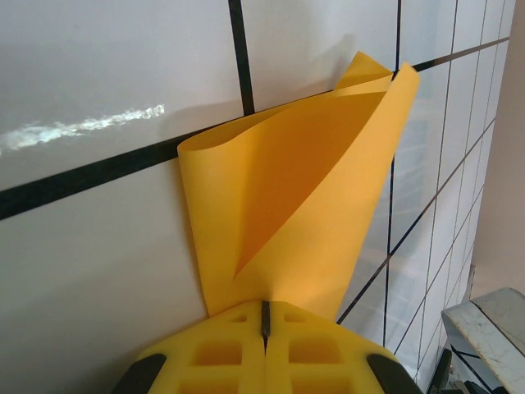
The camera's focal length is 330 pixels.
(1) how far away is the paper @ <283, 180> from the camera in this shot
Report lengths in cm.
Solution: The paper @ <283, 180> sits 8.1cm from the camera.
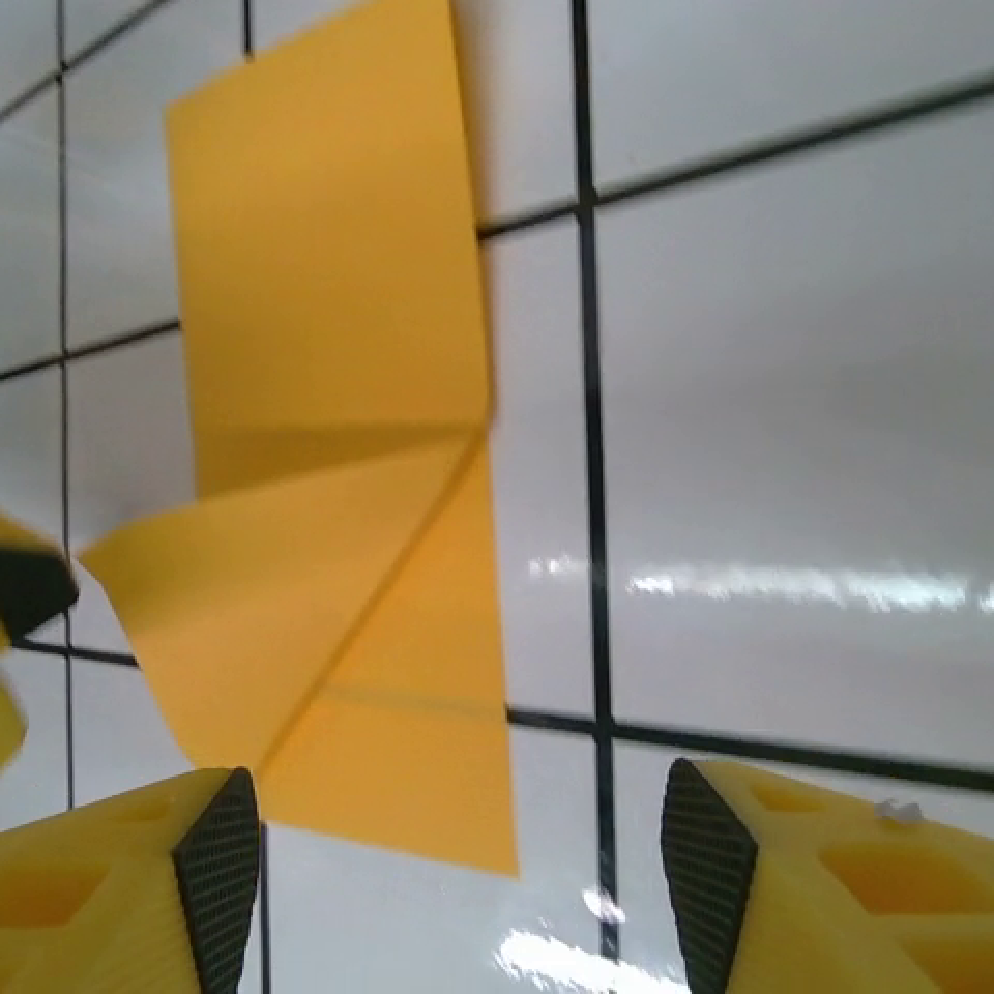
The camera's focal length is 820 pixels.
(2) how far away is the paper @ <307, 611> from the camera in this shot
Report lengths in cm.
Solution: The paper @ <307, 611> sits 19.9cm from the camera.
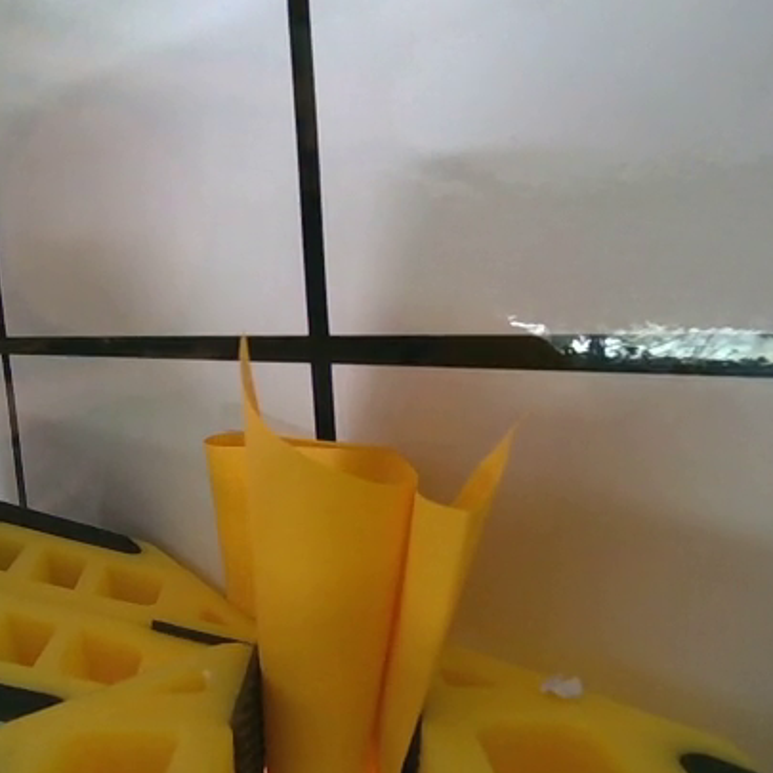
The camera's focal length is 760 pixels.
(3) how far away is the small white crumb @ <565, 688> from the camera in this shot
Report lengths in cm.
Solution: The small white crumb @ <565, 688> sits 7.5cm from the camera.
